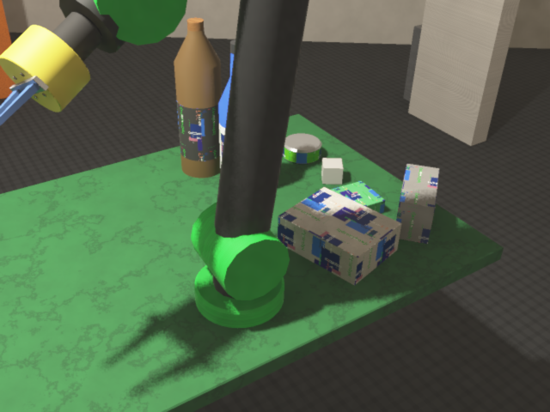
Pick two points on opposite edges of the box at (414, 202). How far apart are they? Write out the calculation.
True span ≈ 5.8 cm
Endpoints: (400, 200), (434, 206)
Span in the image = √((434 - 400)² + (206 - 200)²) = 35 px
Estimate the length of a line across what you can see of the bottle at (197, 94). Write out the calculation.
True span ≈ 31.5 cm
Endpoints: (195, 18), (201, 176)
Span in the image = √((201 - 195)² + (176 - 18)²) = 158 px
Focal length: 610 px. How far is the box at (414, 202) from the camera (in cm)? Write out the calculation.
Depth = focal length · true span / span in the image = 610 · 5.8 / 35 = 101.1 cm
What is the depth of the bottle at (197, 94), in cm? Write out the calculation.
Depth = focal length · true span / span in the image = 610 · 31.5 / 158 = 121.6 cm
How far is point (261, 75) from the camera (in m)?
0.731
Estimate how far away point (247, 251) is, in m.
0.832
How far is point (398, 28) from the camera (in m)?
4.094
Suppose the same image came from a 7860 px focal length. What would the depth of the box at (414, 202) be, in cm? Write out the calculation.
Depth = focal length · true span / span in the image = 7860 · 5.8 / 35 = 1302.5 cm
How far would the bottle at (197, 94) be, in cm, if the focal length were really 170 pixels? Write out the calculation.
Depth = focal length · true span / span in the image = 170 · 31.5 / 158 = 33.9 cm
